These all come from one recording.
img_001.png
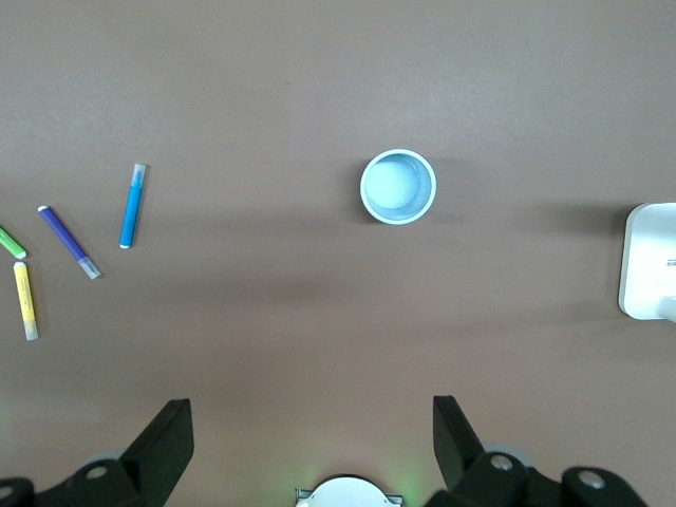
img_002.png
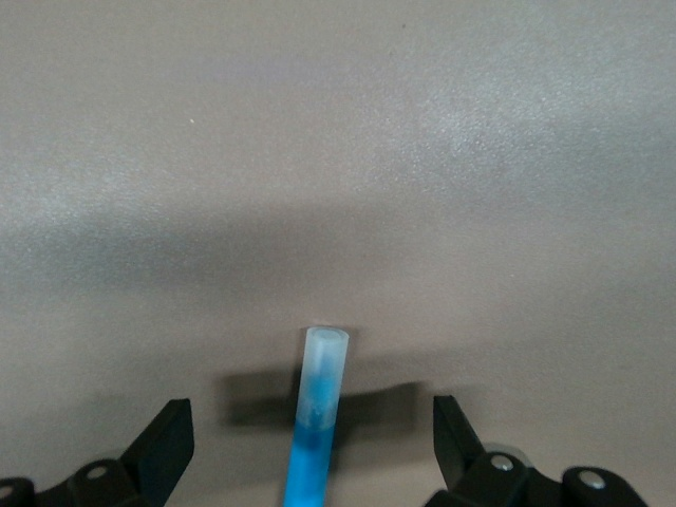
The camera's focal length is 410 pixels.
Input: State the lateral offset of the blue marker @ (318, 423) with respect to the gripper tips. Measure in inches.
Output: right 0.1
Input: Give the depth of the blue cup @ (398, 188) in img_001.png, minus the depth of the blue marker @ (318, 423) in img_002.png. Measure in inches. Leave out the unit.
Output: 16.8
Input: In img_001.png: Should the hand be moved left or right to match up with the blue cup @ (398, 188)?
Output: right
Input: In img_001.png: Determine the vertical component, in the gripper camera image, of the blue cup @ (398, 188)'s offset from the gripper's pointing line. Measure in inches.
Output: up 4.1
